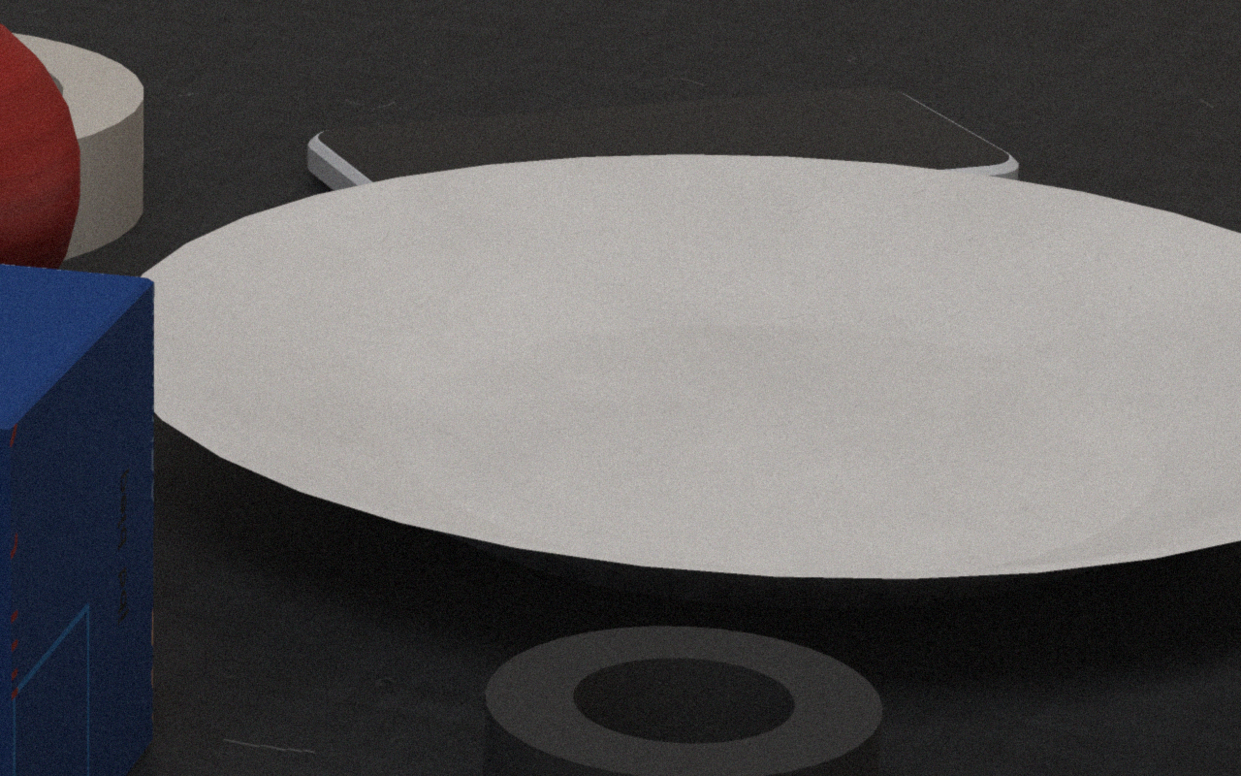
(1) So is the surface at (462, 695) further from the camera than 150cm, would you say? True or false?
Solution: False
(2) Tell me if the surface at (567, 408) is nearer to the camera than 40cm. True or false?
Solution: False
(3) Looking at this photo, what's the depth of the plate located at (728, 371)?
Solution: The plate located at (728, 371) lies at roughly 86.2cm from the camera.
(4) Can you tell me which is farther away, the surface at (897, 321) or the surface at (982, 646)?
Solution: Of the surface at (897, 321) and the surface at (982, 646), the camera is farther from the surface at (897, 321).
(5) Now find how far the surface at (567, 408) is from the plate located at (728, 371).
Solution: The straight-line distance between the plate located at (728, 371) and the surface at (567, 408) is 3.8cm.
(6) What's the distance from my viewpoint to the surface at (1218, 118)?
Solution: The distance between the lens and the surface at (1218, 118) is 105.9cm.
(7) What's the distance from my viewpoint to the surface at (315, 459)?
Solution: As far as I can tell, the surface at (315, 459) is 78.7cm from the camera.
